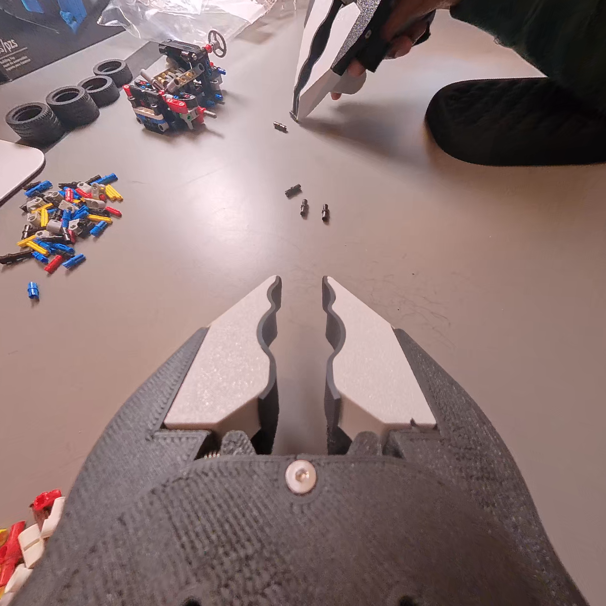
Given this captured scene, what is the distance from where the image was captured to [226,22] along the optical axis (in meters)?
0.369

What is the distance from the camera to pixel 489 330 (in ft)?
0.581

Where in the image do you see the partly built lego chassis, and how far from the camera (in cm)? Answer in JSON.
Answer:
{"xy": [177, 92], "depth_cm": 28.0}

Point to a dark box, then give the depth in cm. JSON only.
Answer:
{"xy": [39, 36], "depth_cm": 35.0}

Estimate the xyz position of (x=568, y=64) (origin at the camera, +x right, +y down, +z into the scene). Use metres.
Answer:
(0.238, -0.214, 0.228)

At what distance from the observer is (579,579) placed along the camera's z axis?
121 mm

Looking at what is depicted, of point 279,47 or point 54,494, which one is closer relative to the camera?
point 54,494

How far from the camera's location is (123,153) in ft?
0.898

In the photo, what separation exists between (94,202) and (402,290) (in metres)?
0.277

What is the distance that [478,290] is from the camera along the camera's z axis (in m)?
0.191

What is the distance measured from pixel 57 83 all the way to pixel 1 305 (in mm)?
352

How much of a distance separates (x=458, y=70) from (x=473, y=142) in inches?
7.10

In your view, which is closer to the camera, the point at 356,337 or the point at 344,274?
the point at 356,337

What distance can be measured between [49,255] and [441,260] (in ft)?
1.069

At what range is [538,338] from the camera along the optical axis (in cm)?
17.4

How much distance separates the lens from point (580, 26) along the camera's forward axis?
0.207 m

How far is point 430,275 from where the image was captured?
19.8 cm

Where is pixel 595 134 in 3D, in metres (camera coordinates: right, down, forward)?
(0.274, -0.158, 0.238)

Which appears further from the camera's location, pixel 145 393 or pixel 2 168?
pixel 2 168
